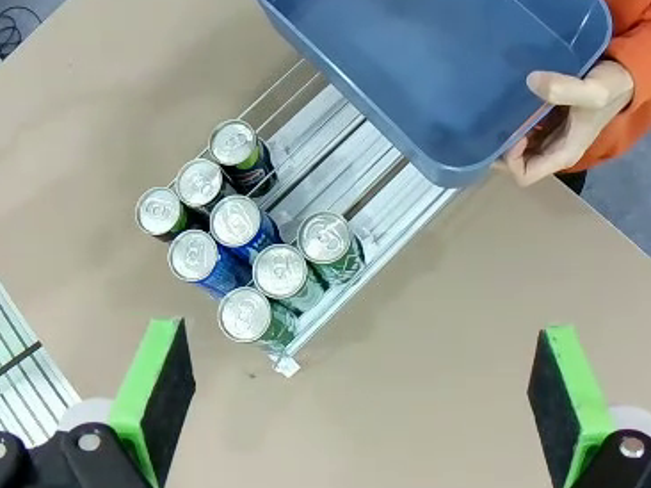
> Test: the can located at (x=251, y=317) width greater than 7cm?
nope
